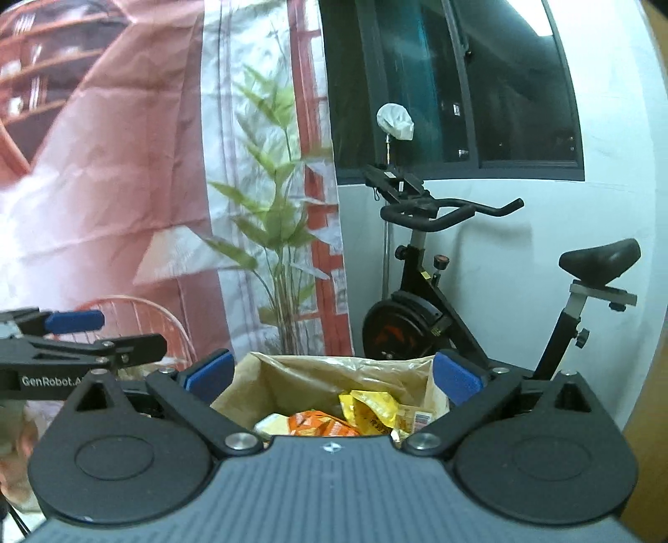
(1) Range to the point at x=359, y=293, in cm?
Solution: approximately 146.0 cm
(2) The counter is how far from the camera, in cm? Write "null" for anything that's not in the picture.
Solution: null
(3) What depth would a depth sensor at the camera report for the exercise bike at x=439, y=301, in cm? Write "null" for anything that's not in the picture.
Solution: approximately 100.1 cm
(4) Tell me the distance between the point at x=403, y=123 and the yellow packet at x=372, y=407. Answer in cm. Write "null" for anything that's not in the picture.
Solution: approximately 129.3 cm
(5) What distance is there between the point at x=403, y=222 and the point at x=560, y=262, in cm?
Solution: approximately 44.1 cm
